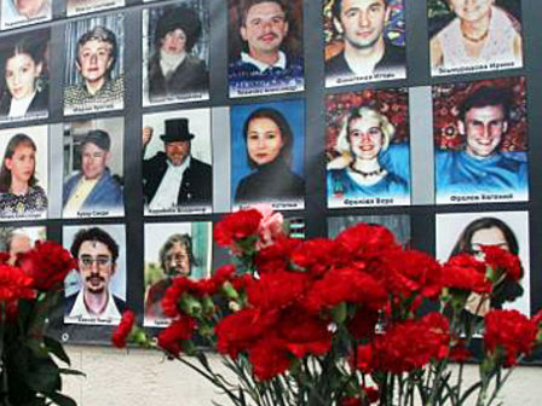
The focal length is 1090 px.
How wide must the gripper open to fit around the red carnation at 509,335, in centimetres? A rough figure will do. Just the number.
6
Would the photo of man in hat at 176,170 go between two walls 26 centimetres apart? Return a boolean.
True
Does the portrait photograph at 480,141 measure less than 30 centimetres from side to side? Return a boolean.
True
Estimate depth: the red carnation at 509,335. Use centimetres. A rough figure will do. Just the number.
129
